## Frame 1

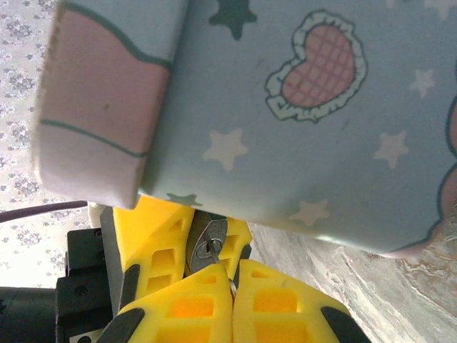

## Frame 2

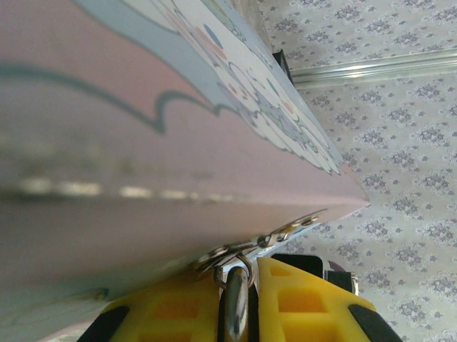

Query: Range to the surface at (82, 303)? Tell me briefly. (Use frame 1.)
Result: About 5.4 inches.
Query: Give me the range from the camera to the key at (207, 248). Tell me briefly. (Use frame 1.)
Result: 4.4 inches.
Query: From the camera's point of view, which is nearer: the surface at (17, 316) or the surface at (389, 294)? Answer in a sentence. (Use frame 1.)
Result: The surface at (389, 294) sits closer.
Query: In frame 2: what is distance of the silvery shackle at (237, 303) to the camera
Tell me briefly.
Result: 2.4 inches from the camera.
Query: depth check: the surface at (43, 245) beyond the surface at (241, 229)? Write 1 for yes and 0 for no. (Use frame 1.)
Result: 1
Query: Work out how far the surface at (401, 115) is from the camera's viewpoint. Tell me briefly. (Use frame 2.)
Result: Looks like 27.9 inches.
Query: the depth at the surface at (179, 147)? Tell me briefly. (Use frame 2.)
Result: Roughly 1.8 inches from the viewpoint.
